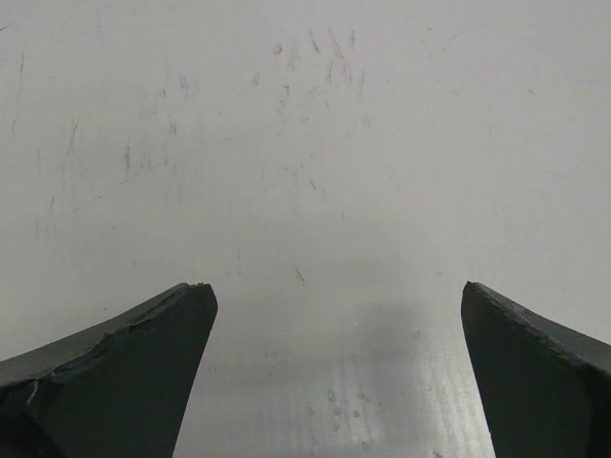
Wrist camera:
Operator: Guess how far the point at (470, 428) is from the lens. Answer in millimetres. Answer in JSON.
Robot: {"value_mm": 181}
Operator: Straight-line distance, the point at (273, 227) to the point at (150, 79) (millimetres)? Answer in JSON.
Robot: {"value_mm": 107}
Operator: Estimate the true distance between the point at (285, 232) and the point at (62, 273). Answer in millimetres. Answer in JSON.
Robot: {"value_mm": 103}
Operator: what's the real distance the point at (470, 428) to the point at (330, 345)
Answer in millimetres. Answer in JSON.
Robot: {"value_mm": 69}
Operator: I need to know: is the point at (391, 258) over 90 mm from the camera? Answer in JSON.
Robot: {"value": true}
